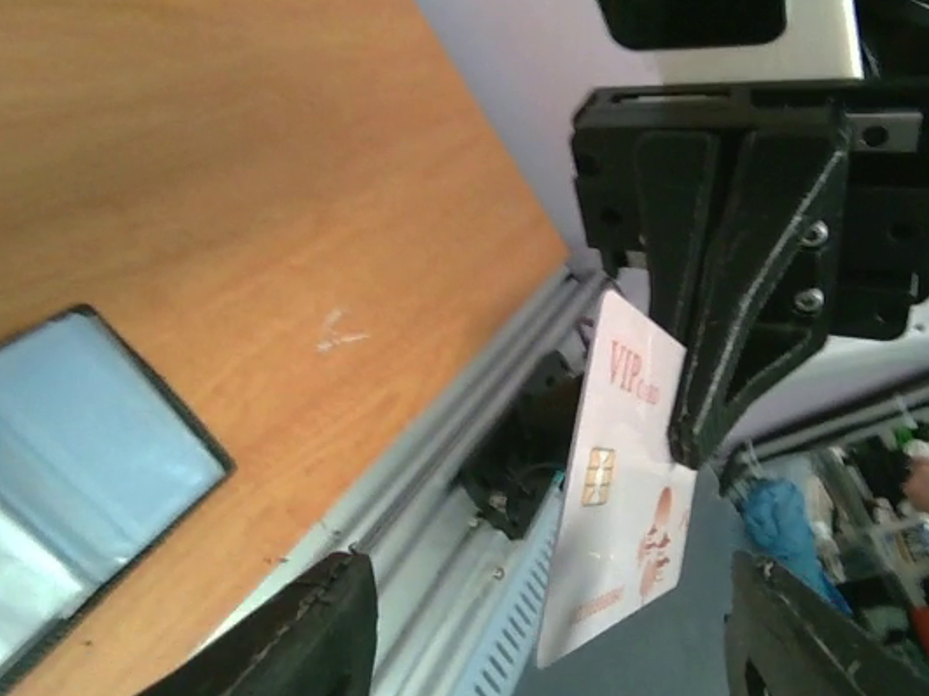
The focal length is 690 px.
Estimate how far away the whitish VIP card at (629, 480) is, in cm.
12.4
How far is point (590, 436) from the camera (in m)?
0.108
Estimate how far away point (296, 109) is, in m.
0.481
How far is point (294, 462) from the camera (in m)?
0.370
